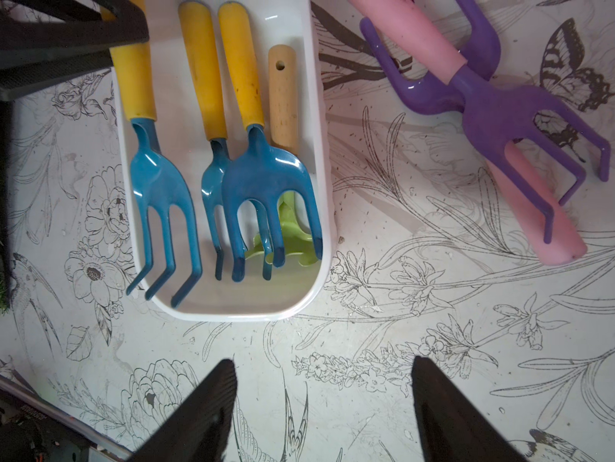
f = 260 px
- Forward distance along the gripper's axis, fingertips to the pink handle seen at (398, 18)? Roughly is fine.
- 15 cm
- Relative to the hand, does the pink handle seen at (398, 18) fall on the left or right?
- Right
